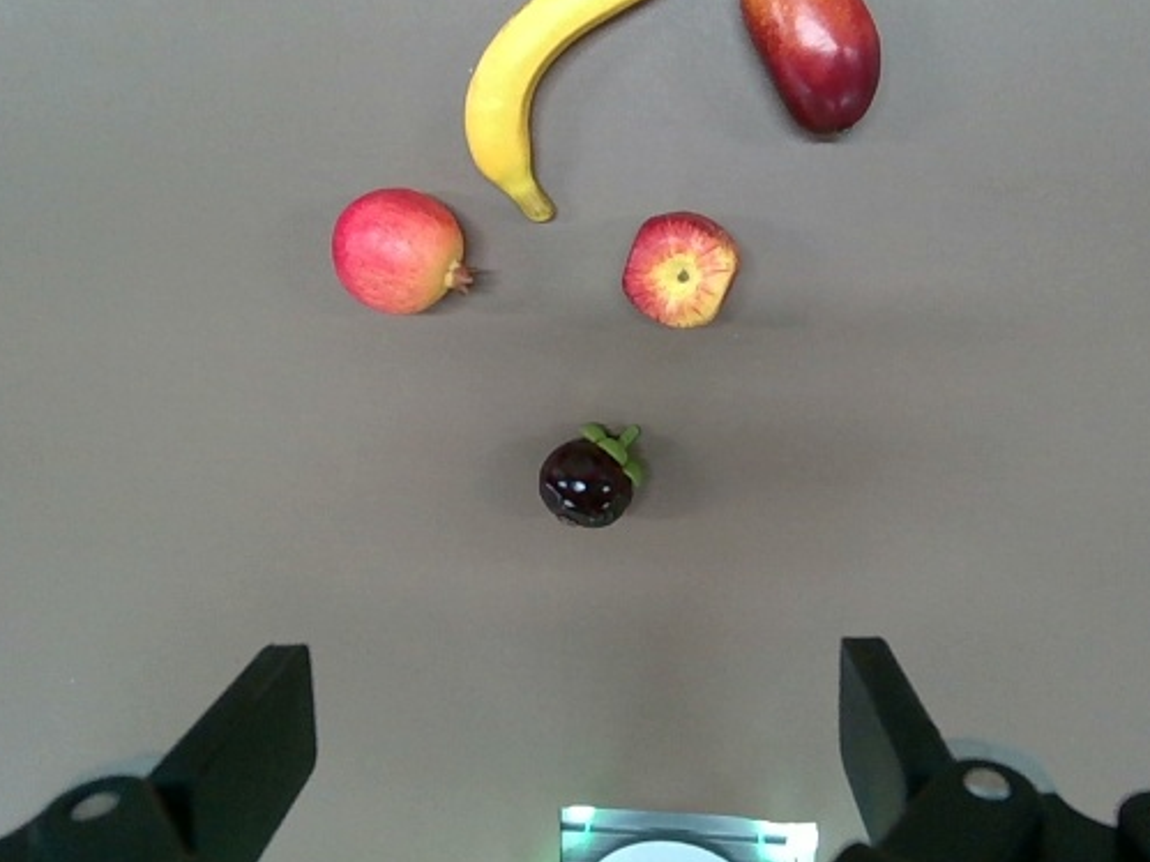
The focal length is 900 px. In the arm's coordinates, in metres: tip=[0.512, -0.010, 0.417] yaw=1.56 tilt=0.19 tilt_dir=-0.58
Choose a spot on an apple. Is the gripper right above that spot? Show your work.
Apple: at (681, 270)
Going straight down, the gripper lands at: (685, 275)
Offset right in the picture ≈ -0.003 m
Offset up in the picture ≈ 0.003 m
Picture right, in the arm's axes = (cos(yaw), sin(yaw)) = (cos(1.56), sin(1.56)) = (0.011, 1.000)
Picture up, in the arm's axes = (-sin(yaw), cos(yaw)) = (-1.000, 0.011)
Move = offset right × picture right + offset up × picture up = -0.003 × (0.011, 1.000) + 0.003 × (-1.000, 0.011) = (-0.003, -0.003) m
Target = tip + move = (0.512, -0.010) + (-0.003, -0.003) = (0.509, -0.013) m
Length of the move = √((-0.003)² + (-0.003)²) = 0.004 m
Lined up (within 0.02 m)? 0.004 < 0.02, so yes
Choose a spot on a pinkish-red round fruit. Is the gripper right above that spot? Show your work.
Pinkish-red round fruit: at (399, 247)
Going straight down, the gripper lands at: (685, 275)
Offset right in the picture ≈ -0.165 m
Offset up in the picture ≈ 0.018 m
Picture right, in the arm's axes = (cos(yaw), sin(yaw)) = (cos(1.56), sin(1.56)) = (0.011, 1.000)
Picture up, in the arm's axes = (-sin(yaw), cos(yaw)) = (-1.000, 0.011)
Move = offset right × picture right + offset up × picture up = -0.165 × (0.011, 1.000) + 0.018 × (-1.000, 0.011) = (-0.020, -0.165) m
Target = tip + move = (0.512, -0.010) + (-0.020, -0.165) = (0.492, -0.175) m
Length of the move = √((-0.020)² + (-0.165)²) = 0.166 m
Lined up (within 0.02 m)? 0.166 ≥ 0.02, so no
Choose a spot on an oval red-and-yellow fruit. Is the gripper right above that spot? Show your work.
Oval red-and-yellow fruit: at (812, 24)
Going straight down, the gripper lands at: (685, 275)
Offset right in the picture ≈ 0.069 m
Offset up in the picture ≈ 0.138 m
Picture right, in the arm's axes = (cos(yaw), sin(yaw)) = (cos(1.56), sin(1.56)) = (0.011, 1.000)
Picture up, in the arm's axes = (-sin(yaw), cos(yaw)) = (-1.000, 0.011)
Move = offset right × picture right + offset up × picture up = 0.069 × (0.011, 1.000) + 0.138 × (-1.000, 0.011) = (-0.137, 0.071) m
Target = tip + move = (0.512, -0.010) + (-0.137, 0.071) = (0.375, 0.061) m
Length of the move = √((-0.137)² + 0.071²) = 0.154 m
Lined up (within 0.02 m)? 0.154 ≥ 0.02, so no
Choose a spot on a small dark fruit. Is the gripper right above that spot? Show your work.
Small dark fruit: at (586, 480)
Going straight down, the gripper lands at: (685, 275)
Offset right in the picture ≈ -0.064 m
Offset up in the picture ≈ -0.133 m
Picture right, in the arm's axes = (cos(yaw), sin(yaw)) = (cos(1.56), sin(1.56)) = (0.011, 1.000)
Picture up, in the arm's axes = (-sin(yaw), cos(yaw)) = (-1.000, 0.011)
Move = offset right × picture right + offset up × picture up = -0.064 × (0.011, 1.000) + (-0.133) × (-1.000, 0.011) = (0.132, -0.065) m
Target = tip + move = (0.512, -0.010) + (0.132, -0.065) = (0.644, -0.075) m
Length of the move = √(0.132² + (-0.065)²) = 0.147 m
Lined up (within 0.02 m)? 0.147 ≥ 0.02, so no
